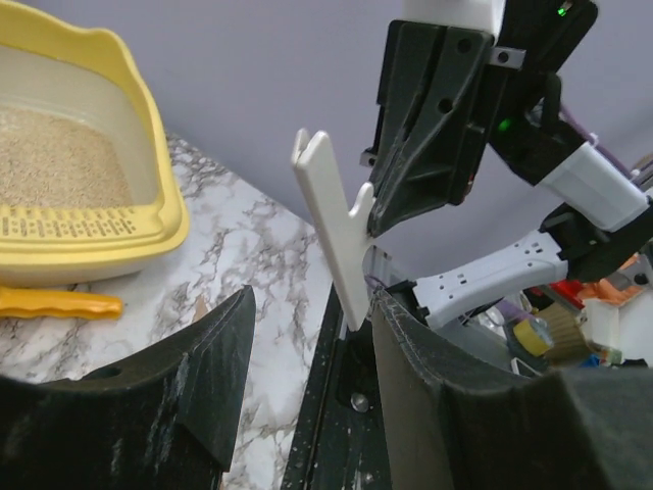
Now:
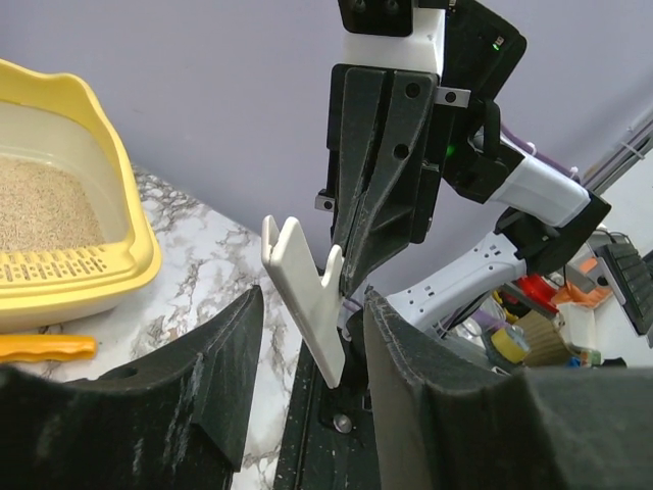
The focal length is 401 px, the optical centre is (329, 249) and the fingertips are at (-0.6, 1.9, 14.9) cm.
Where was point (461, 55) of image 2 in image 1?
[524, 21]
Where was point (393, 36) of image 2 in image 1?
out of view
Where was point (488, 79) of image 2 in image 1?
[551, 48]
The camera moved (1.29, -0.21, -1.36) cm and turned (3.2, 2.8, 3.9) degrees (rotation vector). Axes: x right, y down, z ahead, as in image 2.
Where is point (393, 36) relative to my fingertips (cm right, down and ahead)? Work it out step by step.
Same point in image 1: out of view, so can't triangulate
Depth by eye ≈ 21.1 cm
Right of the camera ≈ 3.4 cm
Down from the camera ≈ -11.4 cm
Offset = (right, down, depth) - fingertips = (3.4, -11.4, 21.1) - (-0.6, 1.9, 14.9) = (4.0, -13.3, 6.2) cm
Is that point where the fingertips would close? no
